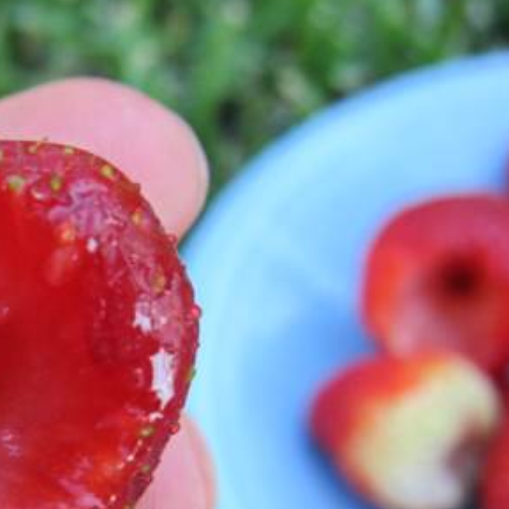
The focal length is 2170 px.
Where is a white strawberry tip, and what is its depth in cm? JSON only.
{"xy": [427, 441], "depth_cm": 27.1}
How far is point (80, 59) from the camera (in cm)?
32.3
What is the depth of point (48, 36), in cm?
32.4
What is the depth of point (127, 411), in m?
0.182
